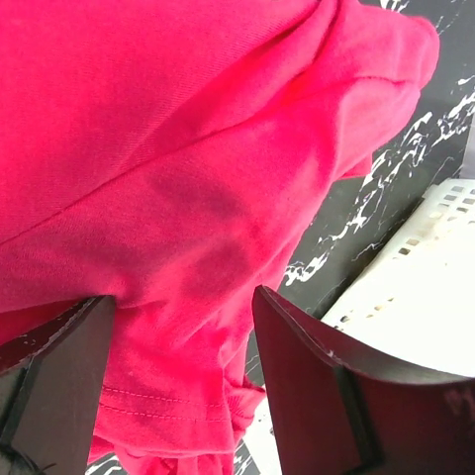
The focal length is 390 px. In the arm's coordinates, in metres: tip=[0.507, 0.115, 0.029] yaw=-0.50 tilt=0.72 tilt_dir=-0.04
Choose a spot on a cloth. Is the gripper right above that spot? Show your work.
Cloth: at (143, 152)
Where the gripper would land: (177, 292)
Error right in the picture ≈ -0.008 m
Error up in the picture ≈ 0.056 m
Picture right, in the arm's axes = (cos(yaw), sin(yaw)) = (cos(-0.50), sin(-0.50)) = (0.878, -0.479)
Picture up, in the arm's axes = (-sin(yaw), cos(yaw)) = (0.479, 0.878)
Move = error right × picture right + error up × picture up = -0.008 × (0.878, -0.479) + 0.056 × (0.479, 0.878) = (0.020, 0.053) m
Goal = tip + move = (0.507, 0.115) + (0.020, 0.053) = (0.527, 0.168) m
Length of the move = √(0.020² + 0.053²) = 0.057 m
Lined up (within 0.02 m)? 0.057 ≥ 0.02, so no
